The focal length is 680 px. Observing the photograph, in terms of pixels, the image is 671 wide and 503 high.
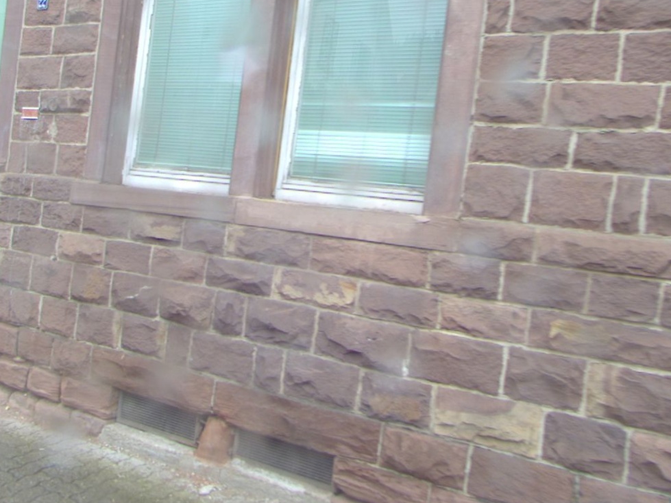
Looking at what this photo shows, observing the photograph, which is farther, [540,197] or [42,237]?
[42,237]

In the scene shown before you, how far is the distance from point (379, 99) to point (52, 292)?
2262 millimetres

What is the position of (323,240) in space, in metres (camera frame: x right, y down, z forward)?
(-0.06, -0.05, 3.31)

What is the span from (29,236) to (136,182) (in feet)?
2.53

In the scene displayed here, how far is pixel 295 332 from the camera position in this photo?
3277 millimetres

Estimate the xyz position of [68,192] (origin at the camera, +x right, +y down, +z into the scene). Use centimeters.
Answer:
(-163, -35, 399)

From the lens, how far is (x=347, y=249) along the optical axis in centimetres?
327

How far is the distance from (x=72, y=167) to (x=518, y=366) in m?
2.83

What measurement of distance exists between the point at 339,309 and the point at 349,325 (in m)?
0.09

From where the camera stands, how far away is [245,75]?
3.63 metres

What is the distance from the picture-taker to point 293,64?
3.65 meters

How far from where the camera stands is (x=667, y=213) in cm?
273

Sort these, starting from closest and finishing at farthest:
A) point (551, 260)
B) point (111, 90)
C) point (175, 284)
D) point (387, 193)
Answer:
point (551, 260) < point (387, 193) < point (175, 284) < point (111, 90)

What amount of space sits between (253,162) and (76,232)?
1.28 m

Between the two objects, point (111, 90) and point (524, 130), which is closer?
point (524, 130)

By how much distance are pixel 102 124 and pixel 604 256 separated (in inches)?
112

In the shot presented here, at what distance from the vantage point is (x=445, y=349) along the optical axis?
3.02 meters

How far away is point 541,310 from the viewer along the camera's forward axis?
2.89 meters

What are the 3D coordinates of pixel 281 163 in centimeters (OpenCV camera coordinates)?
(-30, -46, 364)

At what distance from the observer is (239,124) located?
3844mm

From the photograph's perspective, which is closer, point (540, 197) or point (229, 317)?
point (540, 197)

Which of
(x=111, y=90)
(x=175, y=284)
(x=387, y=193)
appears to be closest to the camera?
(x=387, y=193)

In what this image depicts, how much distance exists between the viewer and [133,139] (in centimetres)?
417
